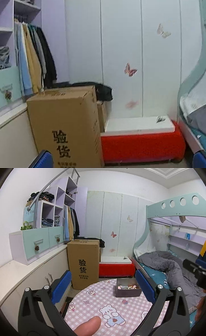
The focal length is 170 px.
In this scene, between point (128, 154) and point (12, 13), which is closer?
point (12, 13)

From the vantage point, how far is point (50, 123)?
112.8 centimetres

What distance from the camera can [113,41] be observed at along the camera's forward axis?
1.69 m

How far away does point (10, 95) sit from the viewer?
3.577 feet

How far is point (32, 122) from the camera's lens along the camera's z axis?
114.9 cm

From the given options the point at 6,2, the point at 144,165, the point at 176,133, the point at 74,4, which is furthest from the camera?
the point at 74,4

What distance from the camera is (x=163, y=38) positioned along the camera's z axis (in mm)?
1614

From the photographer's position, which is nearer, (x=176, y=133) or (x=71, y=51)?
(x=176, y=133)

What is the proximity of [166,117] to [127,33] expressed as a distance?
93.5 centimetres

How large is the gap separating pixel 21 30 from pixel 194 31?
1589mm

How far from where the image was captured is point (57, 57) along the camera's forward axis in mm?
1684

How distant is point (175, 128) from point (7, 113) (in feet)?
4.70

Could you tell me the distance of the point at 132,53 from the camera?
5.527ft

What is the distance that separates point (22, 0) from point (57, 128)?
1179 mm

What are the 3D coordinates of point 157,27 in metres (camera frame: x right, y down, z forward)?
(0.517, -0.564, 1.604)

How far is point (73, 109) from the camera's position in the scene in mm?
1086

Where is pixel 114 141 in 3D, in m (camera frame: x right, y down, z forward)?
(0.097, 0.503, 1.474)

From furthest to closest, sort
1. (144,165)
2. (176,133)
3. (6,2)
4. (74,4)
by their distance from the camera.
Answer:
1. (74,4)
2. (144,165)
3. (176,133)
4. (6,2)

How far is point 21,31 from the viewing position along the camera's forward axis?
122.9 centimetres

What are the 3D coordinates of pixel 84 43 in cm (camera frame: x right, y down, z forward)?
(-19.0, -40.8, 172.1)

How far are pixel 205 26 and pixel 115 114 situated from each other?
1.32 metres

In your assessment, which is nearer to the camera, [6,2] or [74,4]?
[6,2]

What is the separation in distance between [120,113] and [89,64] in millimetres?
589
